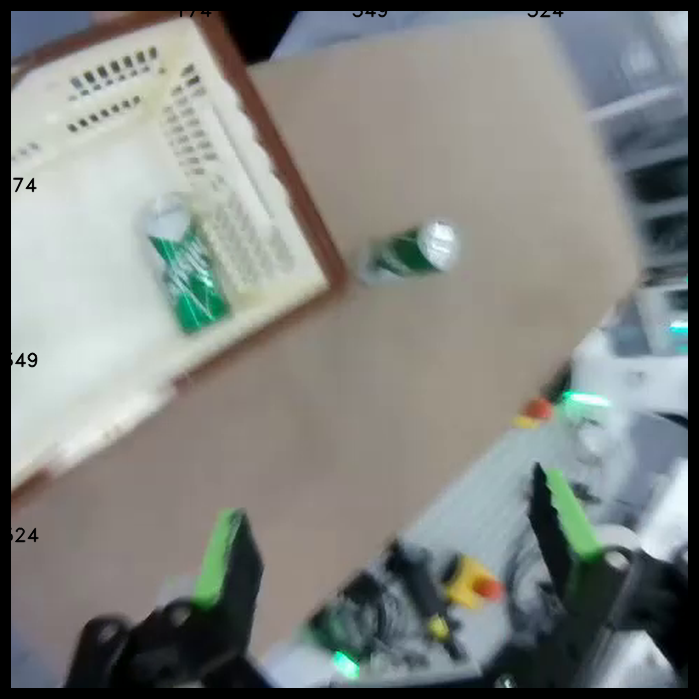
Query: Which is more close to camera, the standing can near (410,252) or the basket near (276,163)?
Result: The basket.
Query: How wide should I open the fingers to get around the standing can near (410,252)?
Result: 0.050 meters.
